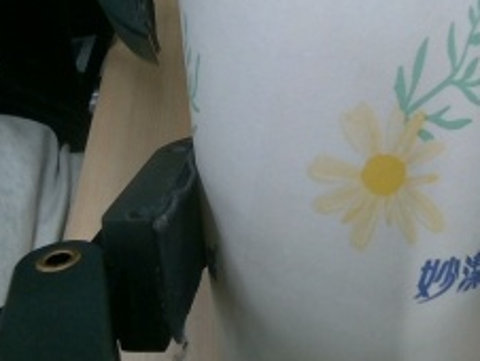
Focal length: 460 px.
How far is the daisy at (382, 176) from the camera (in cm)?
7.0
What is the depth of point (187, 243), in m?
0.08
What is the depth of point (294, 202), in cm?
7.1
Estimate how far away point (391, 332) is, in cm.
7.6
